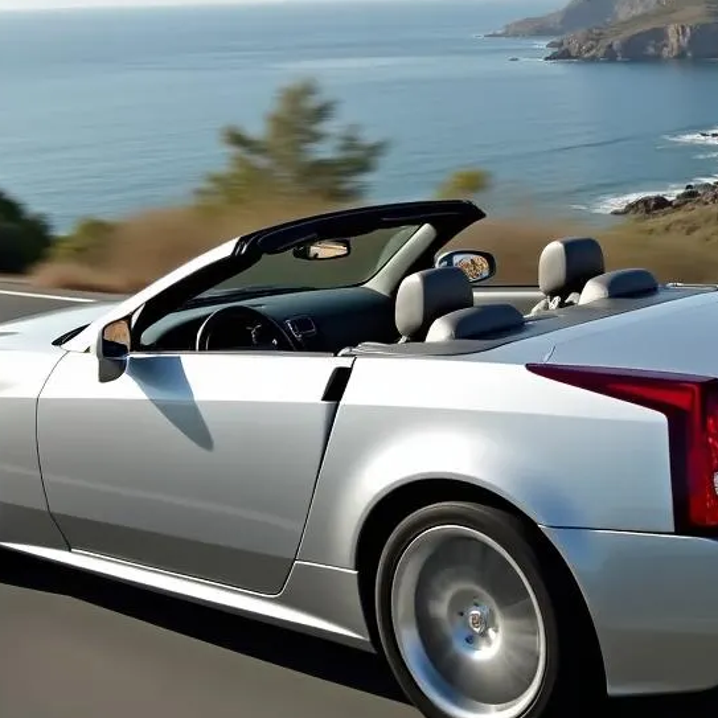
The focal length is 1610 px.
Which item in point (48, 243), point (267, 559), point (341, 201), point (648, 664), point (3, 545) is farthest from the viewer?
point (48, 243)

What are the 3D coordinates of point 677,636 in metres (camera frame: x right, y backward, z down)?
(0.72, -3.67, 0.63)

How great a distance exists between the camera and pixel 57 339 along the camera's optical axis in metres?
5.52

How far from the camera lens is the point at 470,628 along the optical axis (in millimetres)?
4128

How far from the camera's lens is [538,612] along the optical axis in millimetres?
3898

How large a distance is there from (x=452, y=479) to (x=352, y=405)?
16.9 inches

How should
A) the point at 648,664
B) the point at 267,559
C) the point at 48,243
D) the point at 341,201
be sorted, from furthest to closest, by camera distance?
the point at 48,243
the point at 341,201
the point at 267,559
the point at 648,664

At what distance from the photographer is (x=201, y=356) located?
4.87 meters

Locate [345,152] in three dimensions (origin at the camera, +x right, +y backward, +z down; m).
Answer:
(-0.16, -18.96, -2.43)

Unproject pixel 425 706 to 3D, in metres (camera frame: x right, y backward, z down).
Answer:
(0.17, -4.24, 0.90)

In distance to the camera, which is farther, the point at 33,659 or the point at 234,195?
the point at 234,195

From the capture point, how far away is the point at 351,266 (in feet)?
20.2

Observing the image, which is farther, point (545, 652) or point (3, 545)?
point (3, 545)

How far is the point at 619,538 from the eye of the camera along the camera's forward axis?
12.1 feet

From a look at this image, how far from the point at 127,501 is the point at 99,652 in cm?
48

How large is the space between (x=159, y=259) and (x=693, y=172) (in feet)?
190

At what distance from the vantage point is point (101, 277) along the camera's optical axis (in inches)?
634

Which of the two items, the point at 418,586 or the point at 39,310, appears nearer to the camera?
the point at 418,586

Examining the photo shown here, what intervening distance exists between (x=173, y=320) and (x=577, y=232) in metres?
9.09

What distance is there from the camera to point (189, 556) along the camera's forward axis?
482cm

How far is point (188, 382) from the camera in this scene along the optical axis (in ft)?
15.8

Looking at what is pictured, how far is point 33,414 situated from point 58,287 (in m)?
10.8

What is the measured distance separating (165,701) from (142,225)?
1287 centimetres
